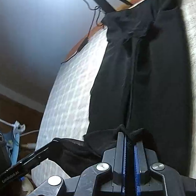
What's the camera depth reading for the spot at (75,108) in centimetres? 38.1 cm
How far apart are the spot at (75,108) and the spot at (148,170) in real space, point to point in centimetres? 31.8 cm
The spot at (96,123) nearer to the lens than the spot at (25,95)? Yep
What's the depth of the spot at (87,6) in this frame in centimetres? 48.7 cm
